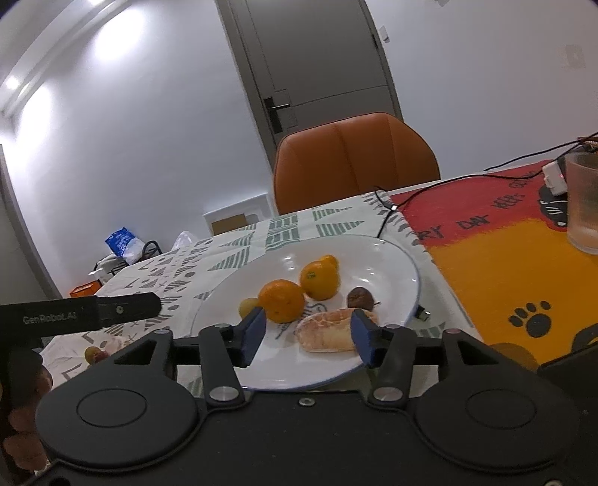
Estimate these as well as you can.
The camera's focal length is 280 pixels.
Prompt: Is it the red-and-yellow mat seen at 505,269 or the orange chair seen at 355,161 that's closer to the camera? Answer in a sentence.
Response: Looking at the red-and-yellow mat seen at 505,269 and the orange chair seen at 355,161, the camera sits closer to the red-and-yellow mat.

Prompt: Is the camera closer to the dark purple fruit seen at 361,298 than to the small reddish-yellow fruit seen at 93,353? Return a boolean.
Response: True

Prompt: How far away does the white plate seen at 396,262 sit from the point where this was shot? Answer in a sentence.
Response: The distance from the camera to the white plate seen at 396,262 is 24.7 centimetres.

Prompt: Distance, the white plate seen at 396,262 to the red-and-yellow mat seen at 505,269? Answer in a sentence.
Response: The 3D distance between the white plate seen at 396,262 and the red-and-yellow mat seen at 505,269 comes to 12.6 centimetres.

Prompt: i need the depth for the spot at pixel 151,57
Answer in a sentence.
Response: The spot at pixel 151,57 lies at roughly 135.4 centimetres from the camera.

